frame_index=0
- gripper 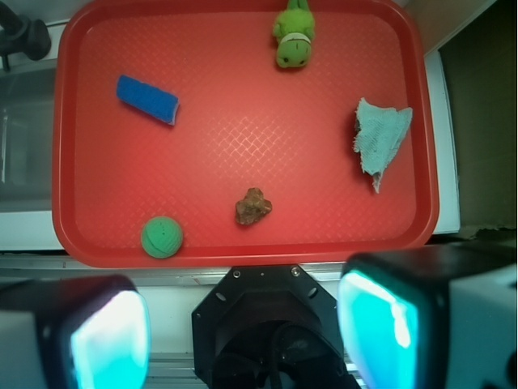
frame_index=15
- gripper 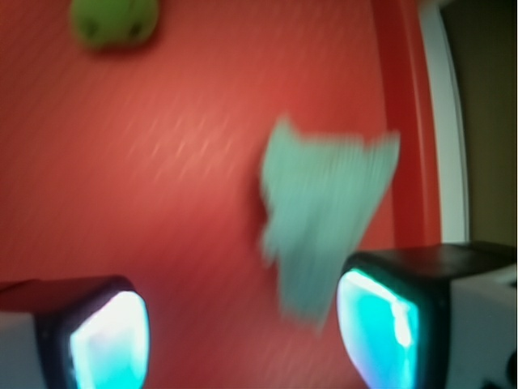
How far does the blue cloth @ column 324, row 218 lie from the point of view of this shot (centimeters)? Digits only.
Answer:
10.2
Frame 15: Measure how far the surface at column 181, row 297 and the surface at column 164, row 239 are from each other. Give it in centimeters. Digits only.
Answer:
3.0
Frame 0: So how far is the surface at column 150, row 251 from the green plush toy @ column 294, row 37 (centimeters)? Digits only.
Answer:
25.4
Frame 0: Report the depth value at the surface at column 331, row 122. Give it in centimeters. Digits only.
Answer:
29.1
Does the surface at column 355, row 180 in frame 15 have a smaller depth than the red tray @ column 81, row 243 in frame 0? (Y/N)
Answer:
Y
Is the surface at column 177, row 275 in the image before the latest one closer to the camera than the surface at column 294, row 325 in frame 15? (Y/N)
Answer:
N
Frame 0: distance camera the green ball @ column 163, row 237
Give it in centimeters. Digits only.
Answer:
25.3
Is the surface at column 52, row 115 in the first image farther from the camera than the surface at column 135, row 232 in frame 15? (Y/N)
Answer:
Y
